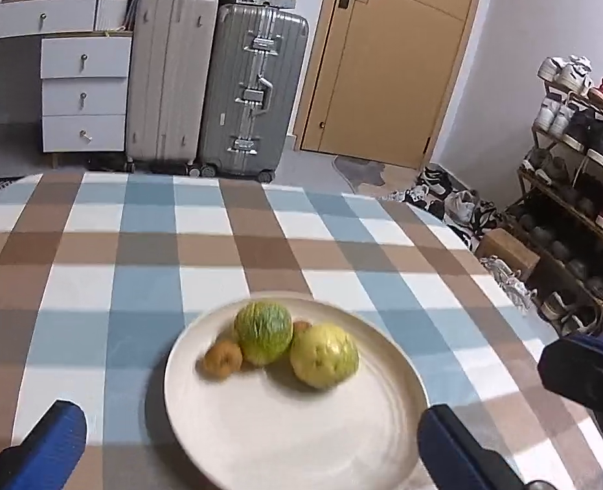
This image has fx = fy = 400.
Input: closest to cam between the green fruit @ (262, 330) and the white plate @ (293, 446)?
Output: The white plate
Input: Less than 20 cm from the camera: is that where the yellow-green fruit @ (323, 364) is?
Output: No
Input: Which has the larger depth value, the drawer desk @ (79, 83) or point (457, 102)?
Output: Point (457, 102)
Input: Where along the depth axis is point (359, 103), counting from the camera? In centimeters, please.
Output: 245 cm
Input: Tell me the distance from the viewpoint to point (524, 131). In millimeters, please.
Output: 2086 mm
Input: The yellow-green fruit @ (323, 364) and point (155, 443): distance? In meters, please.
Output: 0.14 m
